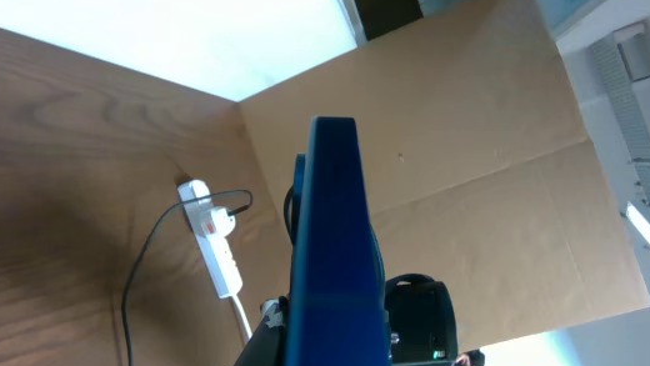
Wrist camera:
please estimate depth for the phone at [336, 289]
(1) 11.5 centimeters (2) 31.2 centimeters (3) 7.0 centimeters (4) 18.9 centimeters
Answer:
(3) 7.0 centimeters
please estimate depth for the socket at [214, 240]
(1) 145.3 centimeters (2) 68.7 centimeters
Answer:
(2) 68.7 centimeters
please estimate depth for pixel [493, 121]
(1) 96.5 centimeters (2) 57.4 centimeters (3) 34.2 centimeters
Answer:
(1) 96.5 centimeters
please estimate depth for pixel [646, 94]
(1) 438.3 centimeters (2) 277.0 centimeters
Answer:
(2) 277.0 centimeters
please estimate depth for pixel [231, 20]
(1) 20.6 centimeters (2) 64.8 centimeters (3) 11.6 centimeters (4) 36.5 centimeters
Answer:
(2) 64.8 centimeters
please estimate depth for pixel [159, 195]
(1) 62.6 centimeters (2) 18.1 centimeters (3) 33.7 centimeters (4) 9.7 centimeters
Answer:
(1) 62.6 centimeters
